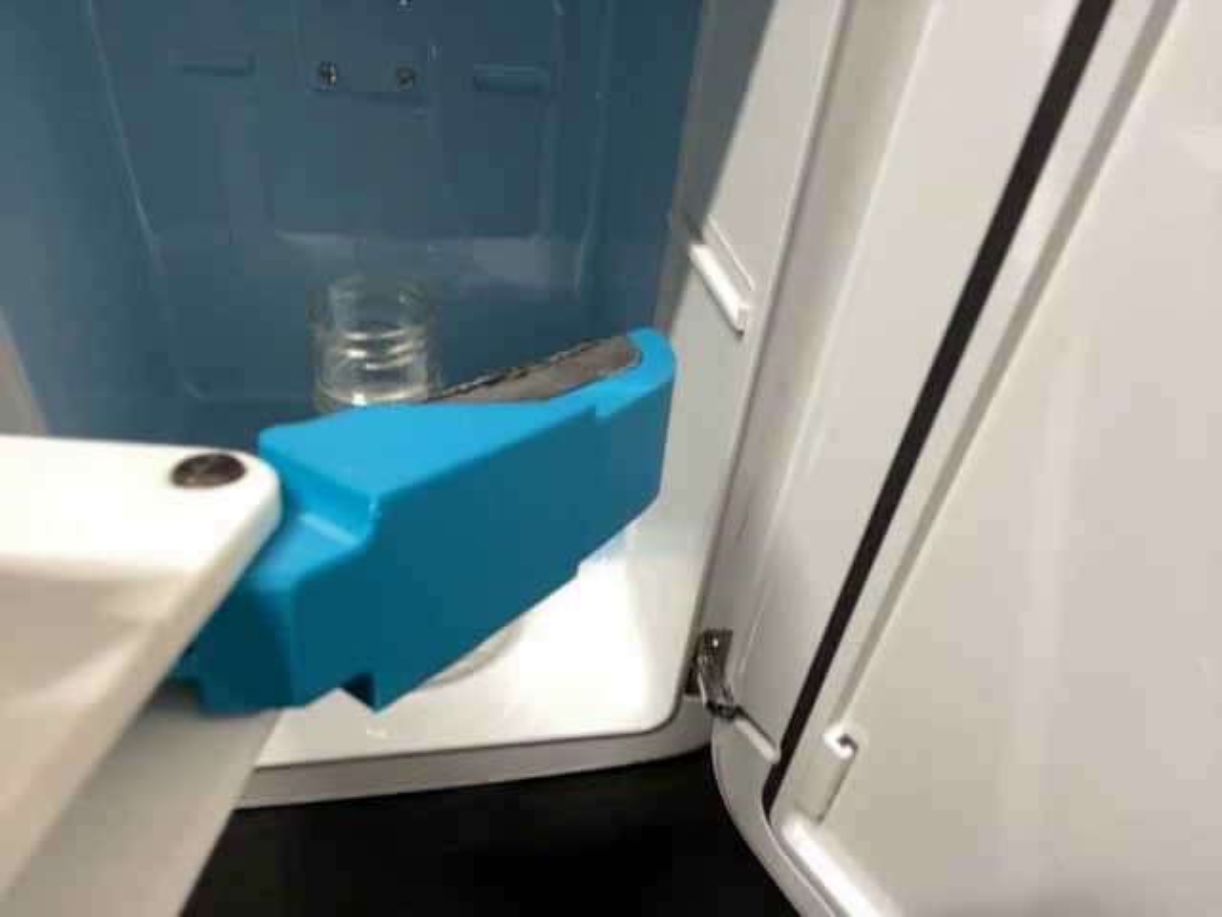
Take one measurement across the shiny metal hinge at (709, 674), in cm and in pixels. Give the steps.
Actual size ≈ 2.6 cm
Opposite edges: (706, 631), (713, 713)
Apparent size = √((713 - 706)² + (713 - 631)²) = 82 px
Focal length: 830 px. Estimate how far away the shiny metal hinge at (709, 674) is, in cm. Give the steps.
Distance = focal length × actual size / apparent size = 830 × 2.6 / 82 = 26.3 cm
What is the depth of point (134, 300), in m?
0.350
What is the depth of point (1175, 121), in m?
0.127
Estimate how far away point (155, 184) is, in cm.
34.5
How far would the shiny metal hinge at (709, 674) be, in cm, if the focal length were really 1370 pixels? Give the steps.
Distance = focal length × actual size / apparent size = 1370 × 2.6 / 82 = 43.4 cm
